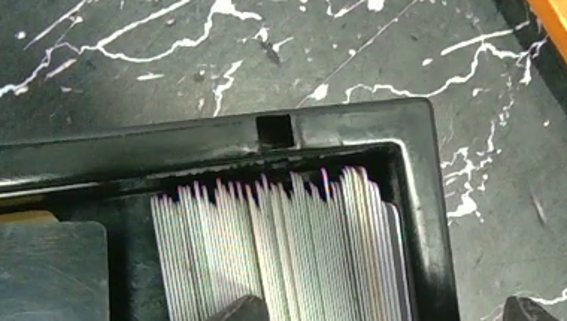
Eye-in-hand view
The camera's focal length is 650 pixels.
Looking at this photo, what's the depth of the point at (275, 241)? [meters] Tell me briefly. Looks like 0.152 m.
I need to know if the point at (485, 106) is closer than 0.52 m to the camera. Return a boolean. True
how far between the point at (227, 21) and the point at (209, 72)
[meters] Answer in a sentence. It comes to 0.017 m.
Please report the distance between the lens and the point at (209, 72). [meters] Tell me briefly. 0.213 m, roughly.
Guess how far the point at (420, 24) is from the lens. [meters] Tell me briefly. Close to 0.221 m.
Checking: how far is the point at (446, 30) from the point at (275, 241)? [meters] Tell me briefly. roughly 0.111 m
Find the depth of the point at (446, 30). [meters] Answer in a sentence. I'd estimate 0.223 m.
